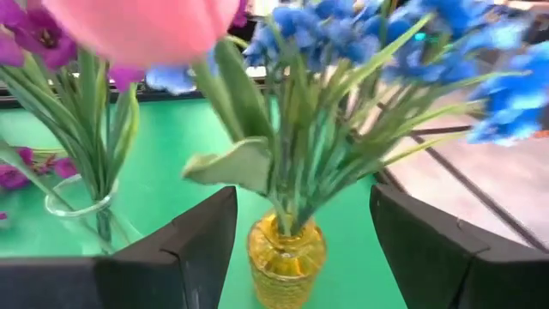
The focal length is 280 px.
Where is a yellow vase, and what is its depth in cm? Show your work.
Pixel: (287, 258)
Opposite edges: (249, 260), (325, 260)
Size in the image = 325 - 249 = 76 px
Real size: about 6.8 cm
Distance from the camera = focal length * real size / size in the image = 280 * 6.8 / 76 = 25.1 cm
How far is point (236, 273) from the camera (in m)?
0.305
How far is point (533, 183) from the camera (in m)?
1.658
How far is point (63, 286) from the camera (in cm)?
3.4
